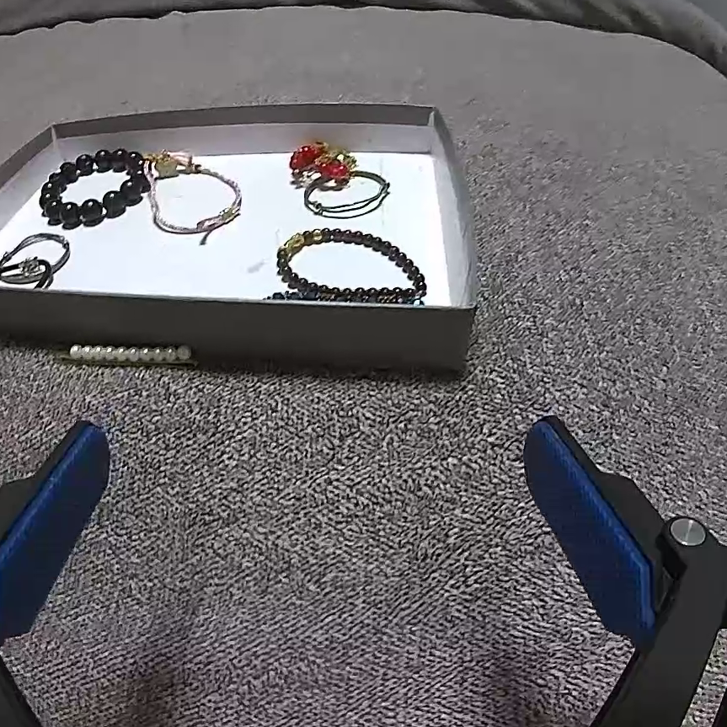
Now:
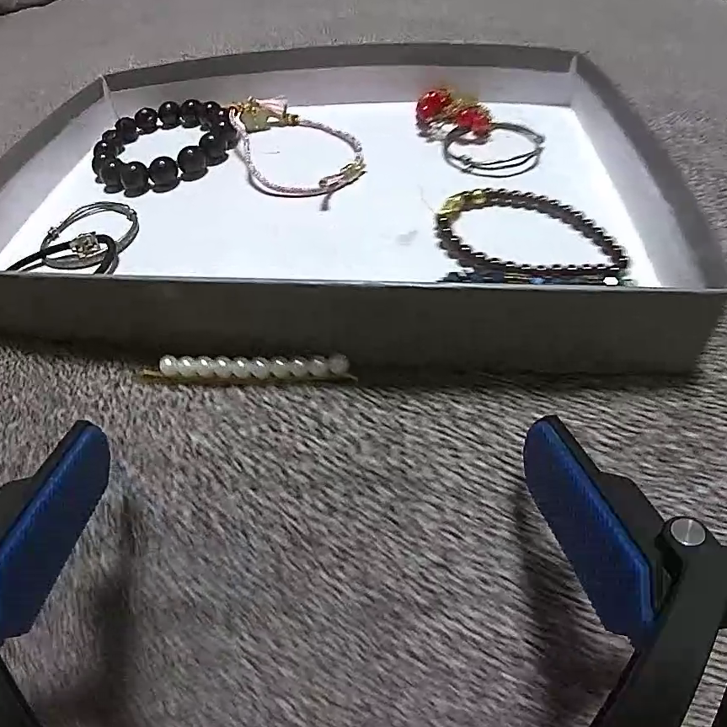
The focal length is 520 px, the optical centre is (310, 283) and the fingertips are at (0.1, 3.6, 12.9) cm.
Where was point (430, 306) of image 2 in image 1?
[253, 315]
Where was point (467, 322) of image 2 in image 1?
[279, 327]
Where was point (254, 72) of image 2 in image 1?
[170, 128]
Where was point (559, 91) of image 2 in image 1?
[422, 141]
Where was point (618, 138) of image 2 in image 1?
[449, 184]
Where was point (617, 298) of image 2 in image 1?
[389, 313]
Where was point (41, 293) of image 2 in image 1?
out of view
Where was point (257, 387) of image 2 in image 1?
[131, 367]
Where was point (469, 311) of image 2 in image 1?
[281, 319]
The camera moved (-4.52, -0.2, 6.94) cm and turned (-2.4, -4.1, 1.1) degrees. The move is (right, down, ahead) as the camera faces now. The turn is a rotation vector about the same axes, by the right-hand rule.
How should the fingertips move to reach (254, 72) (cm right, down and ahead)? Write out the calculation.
Match in image 1: (170, 128)
Lens distortion: too large to triangulate
Estimated depth: about 28.4 cm
Right of the camera: about -3.3 cm
Down from the camera: about -12.3 cm
Offset = (right, down, depth) - fingertips = (-3.3, -12.3, 28.4) - (0.1, 3.6, 12.9) = (-3.4, -15.9, 15.5) cm
Would closing now pinch that exact spot? no
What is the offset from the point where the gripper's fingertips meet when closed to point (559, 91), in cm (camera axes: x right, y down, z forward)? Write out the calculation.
Match in image 1: (422, 141)
Lens distortion: too large to triangulate
Estimated depth: about 25.4 cm
Right of the camera: about 14.0 cm
Down from the camera: about -10.8 cm
Offset = (right, down, depth) - fingertips = (14.0, -10.8, 25.4) - (0.1, 3.6, 12.9) = (13.9, -14.4, 12.5) cm
Would closing now pinch that exact spot? no
